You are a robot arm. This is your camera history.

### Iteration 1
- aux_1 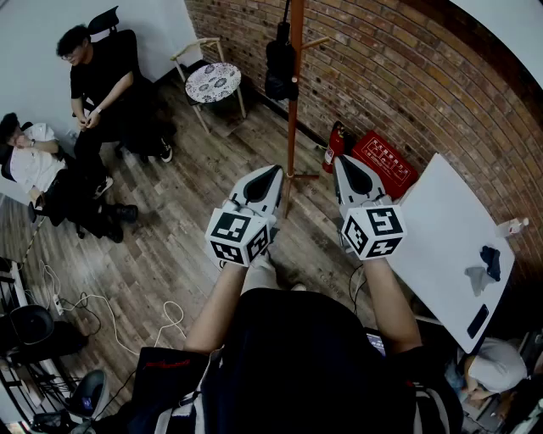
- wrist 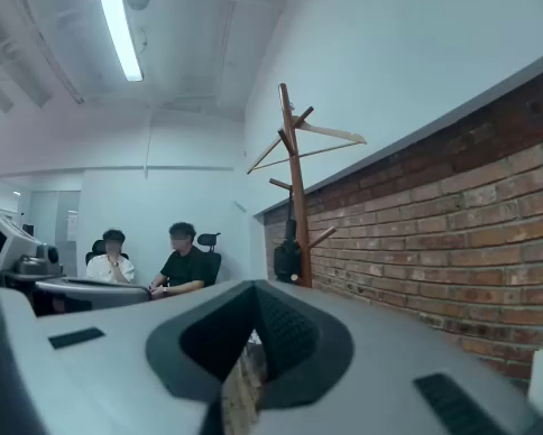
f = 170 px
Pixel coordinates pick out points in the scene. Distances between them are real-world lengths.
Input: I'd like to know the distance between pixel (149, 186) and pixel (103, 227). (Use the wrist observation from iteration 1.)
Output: 0.86 m

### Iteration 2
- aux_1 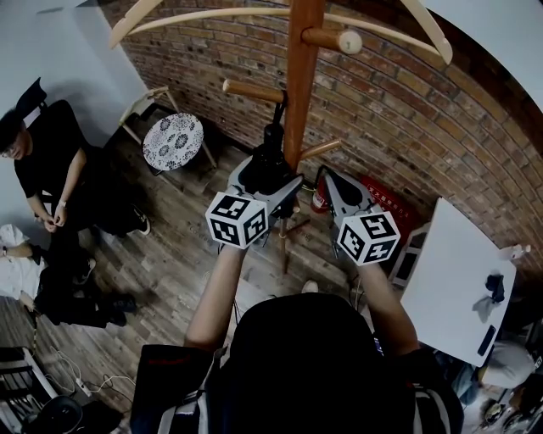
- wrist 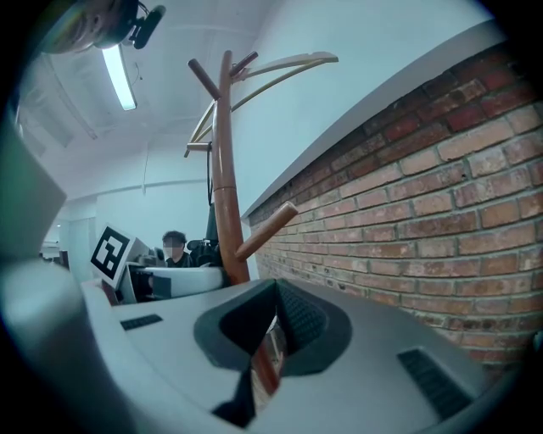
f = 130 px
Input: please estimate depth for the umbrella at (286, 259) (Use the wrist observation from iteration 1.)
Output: 0.46 m
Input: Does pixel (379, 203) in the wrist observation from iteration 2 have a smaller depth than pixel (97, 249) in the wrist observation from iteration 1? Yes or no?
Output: yes
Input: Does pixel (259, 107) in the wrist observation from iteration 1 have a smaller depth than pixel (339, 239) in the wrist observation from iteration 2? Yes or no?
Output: no
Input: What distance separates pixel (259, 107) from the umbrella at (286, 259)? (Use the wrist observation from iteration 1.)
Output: 1.89 m
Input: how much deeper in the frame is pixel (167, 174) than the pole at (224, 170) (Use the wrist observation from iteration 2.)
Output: 1.48 m
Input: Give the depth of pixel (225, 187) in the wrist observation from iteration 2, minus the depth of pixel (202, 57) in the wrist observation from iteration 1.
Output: -1.24 m
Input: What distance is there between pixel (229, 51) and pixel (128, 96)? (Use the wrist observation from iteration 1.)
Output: 1.85 m
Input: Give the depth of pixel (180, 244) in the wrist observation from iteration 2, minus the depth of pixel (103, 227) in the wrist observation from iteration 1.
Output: -0.43 m
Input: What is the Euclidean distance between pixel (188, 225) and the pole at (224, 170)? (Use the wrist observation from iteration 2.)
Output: 1.93 m
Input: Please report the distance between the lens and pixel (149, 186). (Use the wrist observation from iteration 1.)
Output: 1.91 m
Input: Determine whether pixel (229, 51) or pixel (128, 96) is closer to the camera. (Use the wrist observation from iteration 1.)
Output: pixel (229, 51)
